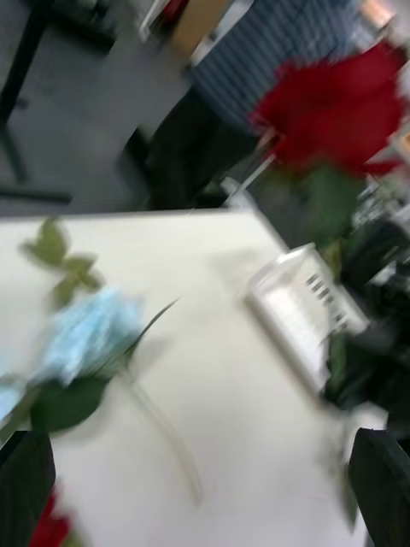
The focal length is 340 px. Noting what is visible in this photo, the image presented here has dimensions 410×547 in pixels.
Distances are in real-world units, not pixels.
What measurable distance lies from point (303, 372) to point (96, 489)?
1.661 ft

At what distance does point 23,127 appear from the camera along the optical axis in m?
1.828

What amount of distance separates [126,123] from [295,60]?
174.0 cm

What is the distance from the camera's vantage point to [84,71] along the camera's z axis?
272.1 cm

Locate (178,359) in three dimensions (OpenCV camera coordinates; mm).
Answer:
(-40, 137, 534)

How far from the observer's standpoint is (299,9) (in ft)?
3.995

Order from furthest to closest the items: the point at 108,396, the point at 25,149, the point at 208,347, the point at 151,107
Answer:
the point at 151,107, the point at 25,149, the point at 208,347, the point at 108,396

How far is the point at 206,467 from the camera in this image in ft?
1.489

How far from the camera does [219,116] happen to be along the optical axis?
145.1 cm

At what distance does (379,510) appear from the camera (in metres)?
0.086

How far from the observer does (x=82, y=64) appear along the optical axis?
2771 millimetres

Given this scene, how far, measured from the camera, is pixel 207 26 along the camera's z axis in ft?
16.907

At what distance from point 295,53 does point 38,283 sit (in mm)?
1320

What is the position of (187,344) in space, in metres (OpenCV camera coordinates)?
(-0.027, 0.121, 0.569)

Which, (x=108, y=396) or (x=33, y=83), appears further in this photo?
(x=33, y=83)

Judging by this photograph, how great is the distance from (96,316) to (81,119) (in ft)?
7.528

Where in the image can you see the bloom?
(330,107)

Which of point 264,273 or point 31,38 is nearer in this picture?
point 264,273
